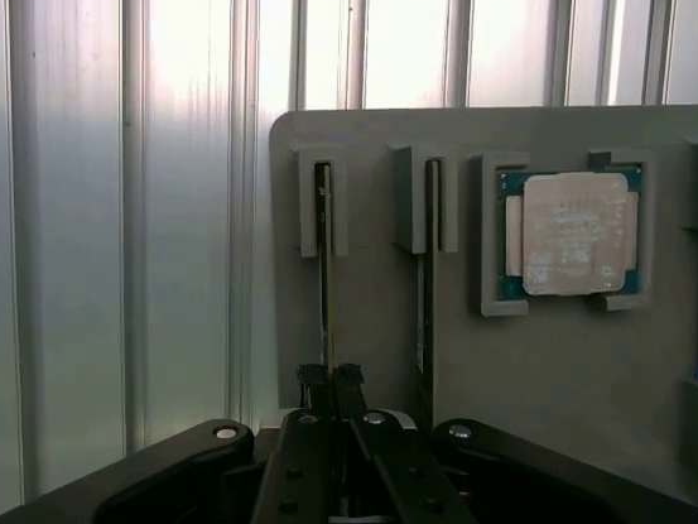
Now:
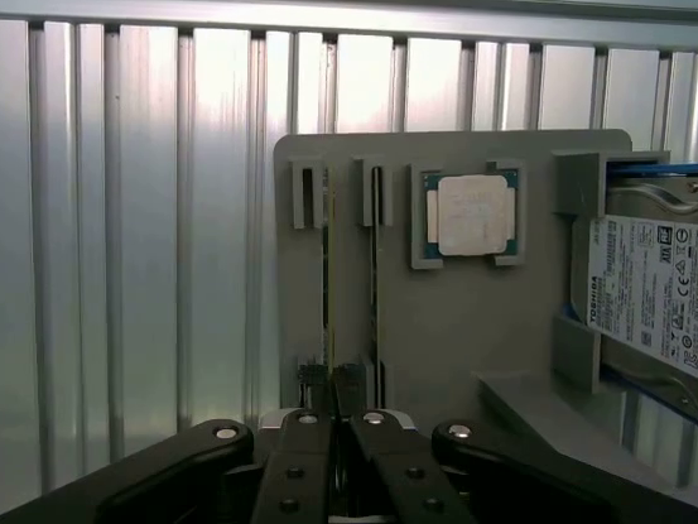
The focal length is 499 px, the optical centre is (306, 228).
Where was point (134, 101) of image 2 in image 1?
[56, 60]
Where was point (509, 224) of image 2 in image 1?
[629, 247]
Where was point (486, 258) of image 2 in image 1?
[591, 297]
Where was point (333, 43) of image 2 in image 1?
out of view
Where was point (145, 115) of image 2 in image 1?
[74, 81]
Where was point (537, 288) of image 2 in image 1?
[660, 340]
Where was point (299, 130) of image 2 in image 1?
[308, 104]
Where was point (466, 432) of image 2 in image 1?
on the gripper
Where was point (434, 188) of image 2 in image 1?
[518, 193]
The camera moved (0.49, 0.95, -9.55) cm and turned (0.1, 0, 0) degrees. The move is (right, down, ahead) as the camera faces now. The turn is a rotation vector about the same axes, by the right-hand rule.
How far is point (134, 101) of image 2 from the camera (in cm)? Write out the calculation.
Match in image 1: (56, 60)
Lens distortion: small
With the camera's turn undone = (56, 60) rotated by (-0.1, 0, 0) degrees = (56, 61)
Parallax in x = 56 − 134 = -78 px
Pixels from centre = 56 − 306 = -250 px
Depth = (focal length × move right − pixels from centre × move ahead) / parallax = (499 × 0.49 − (-250) × (-9.55)) / (-78) = (244.51 − 2387.5) / (-78) = -2142.99 / (-78) = 27.5 cm
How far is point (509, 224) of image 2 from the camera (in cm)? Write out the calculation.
Match in image 1: (629, 247)
Lens distortion: small
With the camera's turn undone = (629, 247) rotated by (-0.1, 0, 0) degrees = (629, 248)
Parallax in x = 629 − 509 = 120 px
Pixels from centre = 629 − 306 = 323 px
Depth = (focal length × move right − pixels from centre × move ahead) / parallax = (499 × 0.49 − 323 × (-9.55)) / 120 = (244.51 − (-3084.65)) / 120 = 3329.16 / 120 = 27.7 cm
